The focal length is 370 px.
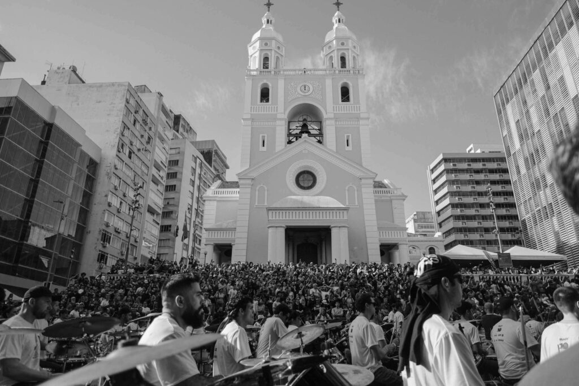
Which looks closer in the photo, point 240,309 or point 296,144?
point 240,309

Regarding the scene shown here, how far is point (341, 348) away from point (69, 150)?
102 feet

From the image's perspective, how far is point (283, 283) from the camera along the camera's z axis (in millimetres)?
15992

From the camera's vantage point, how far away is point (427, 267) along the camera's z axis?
7.91 feet

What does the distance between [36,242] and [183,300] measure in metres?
30.1

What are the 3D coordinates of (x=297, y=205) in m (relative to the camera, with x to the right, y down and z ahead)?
(0.56, 0.86, 25.44)

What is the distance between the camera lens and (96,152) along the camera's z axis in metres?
36.7

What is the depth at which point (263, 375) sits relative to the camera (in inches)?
101

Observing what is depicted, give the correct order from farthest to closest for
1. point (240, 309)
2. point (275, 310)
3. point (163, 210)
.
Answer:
1. point (163, 210)
2. point (275, 310)
3. point (240, 309)

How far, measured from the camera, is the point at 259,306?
13.1 metres

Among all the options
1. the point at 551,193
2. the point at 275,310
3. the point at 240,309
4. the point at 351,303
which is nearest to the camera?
the point at 240,309

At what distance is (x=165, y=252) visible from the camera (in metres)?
54.6

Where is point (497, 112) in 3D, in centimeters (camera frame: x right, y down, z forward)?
(2673, -1030, 4747)

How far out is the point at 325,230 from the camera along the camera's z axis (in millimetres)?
26234

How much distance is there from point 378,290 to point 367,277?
5.87 feet

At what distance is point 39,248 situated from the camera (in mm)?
27375

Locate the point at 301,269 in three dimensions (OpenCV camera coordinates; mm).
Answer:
(599, 3971, 19109)

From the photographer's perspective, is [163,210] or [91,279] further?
[163,210]

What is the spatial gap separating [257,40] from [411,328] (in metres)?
39.6

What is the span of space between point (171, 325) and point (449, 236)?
65.4m

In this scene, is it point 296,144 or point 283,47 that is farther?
point 283,47

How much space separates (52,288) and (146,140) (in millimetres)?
21783

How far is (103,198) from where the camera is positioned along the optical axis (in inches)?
1405
